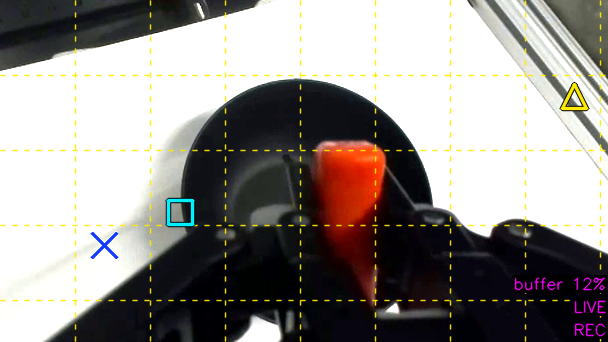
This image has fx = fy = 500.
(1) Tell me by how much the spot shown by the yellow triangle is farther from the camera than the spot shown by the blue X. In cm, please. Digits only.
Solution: 15.6
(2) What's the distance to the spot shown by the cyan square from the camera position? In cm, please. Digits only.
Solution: 38.7
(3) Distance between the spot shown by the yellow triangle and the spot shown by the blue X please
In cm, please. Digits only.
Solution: 45.7
